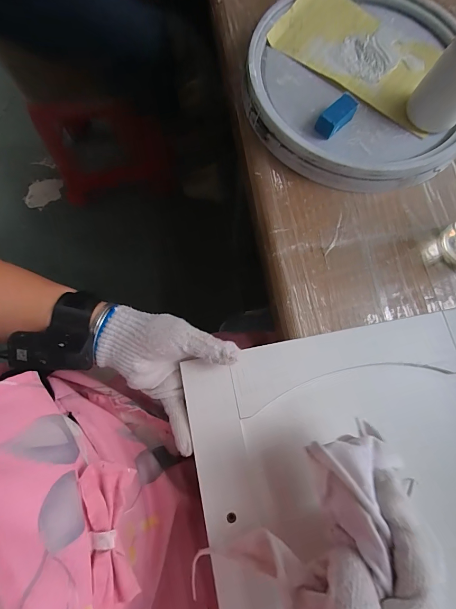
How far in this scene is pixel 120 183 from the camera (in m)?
1.269

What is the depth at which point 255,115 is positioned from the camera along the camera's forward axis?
1.305 ft

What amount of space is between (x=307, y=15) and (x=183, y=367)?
0.477 m

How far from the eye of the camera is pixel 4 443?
0.589 ft

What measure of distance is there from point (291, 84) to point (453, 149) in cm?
20.7

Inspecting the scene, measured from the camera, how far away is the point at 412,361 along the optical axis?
337 mm

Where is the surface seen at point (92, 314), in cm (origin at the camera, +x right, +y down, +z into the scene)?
(-13.3, 1.0, 31.9)

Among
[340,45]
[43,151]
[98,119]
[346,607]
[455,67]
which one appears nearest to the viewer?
[346,607]

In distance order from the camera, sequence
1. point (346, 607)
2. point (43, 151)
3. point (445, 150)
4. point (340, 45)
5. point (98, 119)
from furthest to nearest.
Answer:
point (43, 151) > point (98, 119) > point (340, 45) > point (445, 150) > point (346, 607)

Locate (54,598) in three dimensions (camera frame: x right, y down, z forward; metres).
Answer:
(-0.084, 0.141, 0.156)

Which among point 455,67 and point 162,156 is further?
point 162,156

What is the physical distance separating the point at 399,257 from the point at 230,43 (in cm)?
37.5

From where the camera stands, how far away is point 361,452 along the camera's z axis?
9.04 inches

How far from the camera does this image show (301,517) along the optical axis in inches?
11.79

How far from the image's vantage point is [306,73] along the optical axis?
1.339 feet

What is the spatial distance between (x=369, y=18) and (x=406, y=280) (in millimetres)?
360

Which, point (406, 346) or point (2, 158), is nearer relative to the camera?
point (406, 346)

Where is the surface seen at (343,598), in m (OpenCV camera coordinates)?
(0.068, 0.172, 0.190)

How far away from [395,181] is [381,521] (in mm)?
348

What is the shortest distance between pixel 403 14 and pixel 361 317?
16.84 inches

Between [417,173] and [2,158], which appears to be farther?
[2,158]

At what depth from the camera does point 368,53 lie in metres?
0.418

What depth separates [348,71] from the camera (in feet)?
1.359
